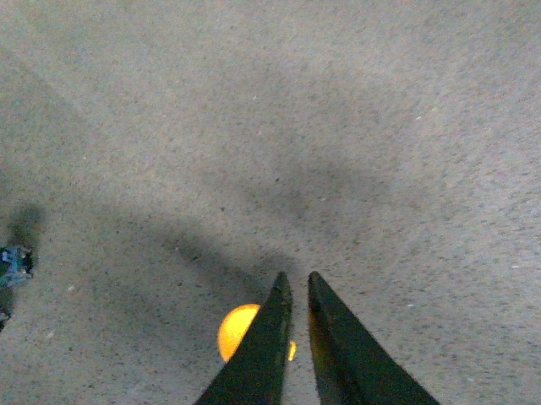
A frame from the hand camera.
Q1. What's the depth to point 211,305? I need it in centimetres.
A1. 25.6 centimetres

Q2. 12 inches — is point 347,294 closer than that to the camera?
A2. yes

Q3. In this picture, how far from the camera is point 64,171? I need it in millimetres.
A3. 329 millimetres

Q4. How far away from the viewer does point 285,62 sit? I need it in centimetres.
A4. 34.2 centimetres

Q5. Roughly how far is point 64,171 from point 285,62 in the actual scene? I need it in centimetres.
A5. 24.6 centimetres

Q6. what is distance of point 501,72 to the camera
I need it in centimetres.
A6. 29.7 centimetres

